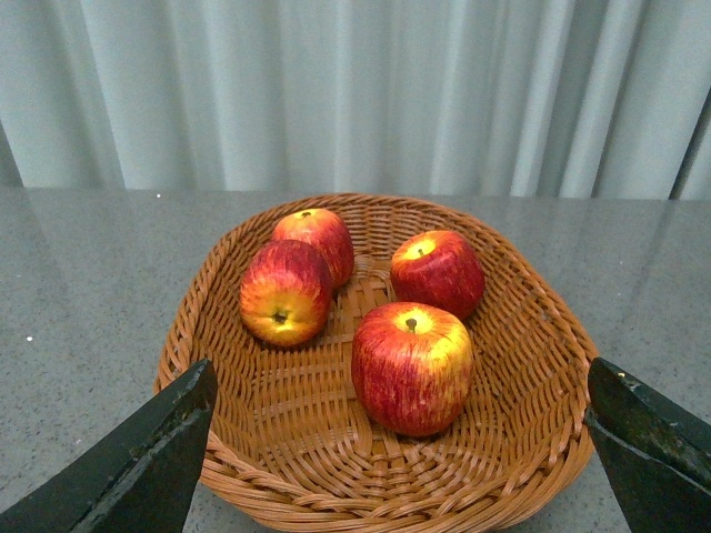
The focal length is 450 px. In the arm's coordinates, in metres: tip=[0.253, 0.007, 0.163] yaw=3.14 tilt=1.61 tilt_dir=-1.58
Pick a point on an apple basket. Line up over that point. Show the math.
Apple basket: at (297, 455)
Spot straight below the gripper: below the image
Gap right in the image ≈ -0.038 m
Gap up in the image ≈ 0.088 m
Image right, in the arm's axes = (cos(yaw), sin(yaw)) = (cos(3.14), sin(3.14)) = (-1.000, 0.002)
Image up, in the arm's axes = (-sin(yaw), cos(yaw)) = (-0.002, -1.000)
Move = gap right * image right + gap up * image up = -0.038 * (-1.000, 0.002) + 0.088 * (-0.002, -1.000) = (0.038, -0.088) m
New position = tip + move = (0.253, 0.007) + (0.038, -0.088) = (0.291, -0.081) m
Distance to move = sqrt(0.038^2 + (-0.088)^2) = 0.096 m
Lined up already (within 0.02 m)? 0.096 >= 0.02, so no
